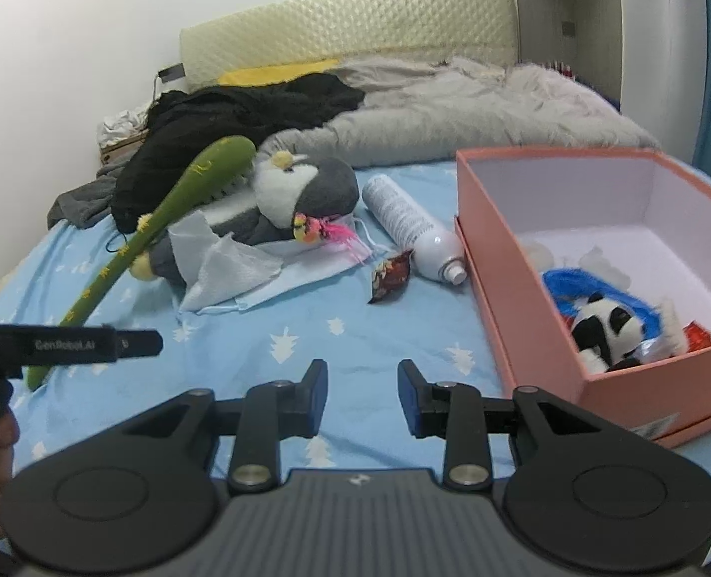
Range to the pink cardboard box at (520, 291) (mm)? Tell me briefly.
The pink cardboard box at (520, 291) has a depth from the camera of 225 mm.

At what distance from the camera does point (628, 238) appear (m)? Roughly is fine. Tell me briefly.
Looking through the camera, point (628, 238) is about 0.40 m away.

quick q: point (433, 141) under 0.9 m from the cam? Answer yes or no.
yes

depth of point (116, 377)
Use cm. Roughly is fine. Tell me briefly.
Point (116, 377) has a depth from the camera of 34 cm.

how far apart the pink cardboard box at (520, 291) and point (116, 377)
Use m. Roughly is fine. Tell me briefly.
The real-world distance between the pink cardboard box at (520, 291) and point (116, 377) is approximately 0.41 m.

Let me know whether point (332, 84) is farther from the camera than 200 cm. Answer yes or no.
no

